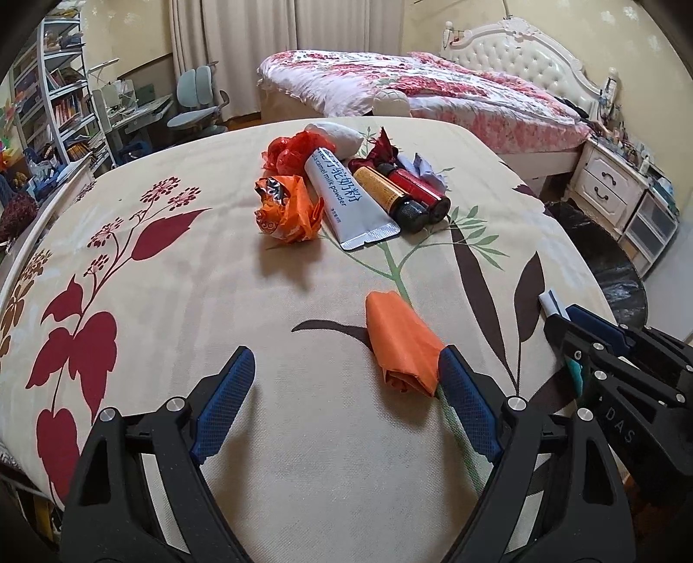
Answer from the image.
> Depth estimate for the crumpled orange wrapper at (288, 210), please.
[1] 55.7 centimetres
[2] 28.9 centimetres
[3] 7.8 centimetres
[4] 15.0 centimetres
[4] 15.0 centimetres
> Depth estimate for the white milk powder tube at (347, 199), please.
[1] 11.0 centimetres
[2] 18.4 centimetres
[2] 18.4 centimetres
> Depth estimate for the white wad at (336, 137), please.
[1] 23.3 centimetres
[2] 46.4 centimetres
[1] 23.3 centimetres
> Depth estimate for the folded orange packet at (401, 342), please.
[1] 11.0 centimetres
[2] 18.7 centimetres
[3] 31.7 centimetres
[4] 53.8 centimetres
[1] 11.0 centimetres
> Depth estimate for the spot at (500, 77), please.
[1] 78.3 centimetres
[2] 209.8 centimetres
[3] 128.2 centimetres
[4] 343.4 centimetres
[3] 128.2 centimetres
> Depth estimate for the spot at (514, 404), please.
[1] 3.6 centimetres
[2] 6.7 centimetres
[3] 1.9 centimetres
[2] 6.7 centimetres
